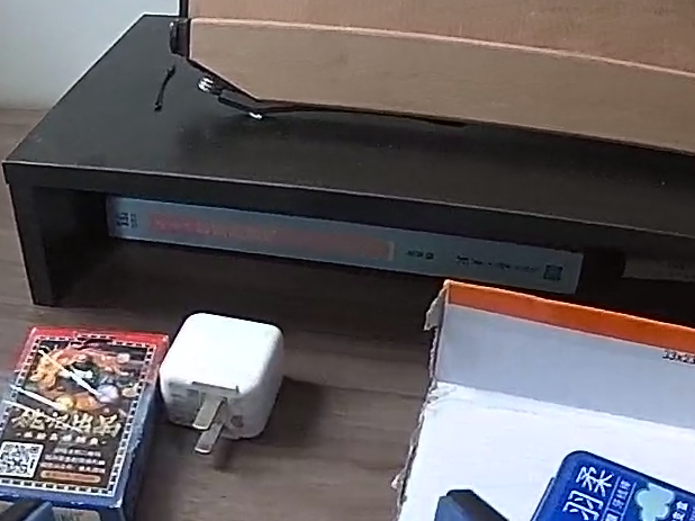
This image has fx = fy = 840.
<question>If the camera pans left, will the white square charger drift toward the middle of the frame?</question>
<answer>yes</answer>
<question>Suppose the right side of the image were blacked out. Would the white square charger be hidden?</question>
<answer>no</answer>
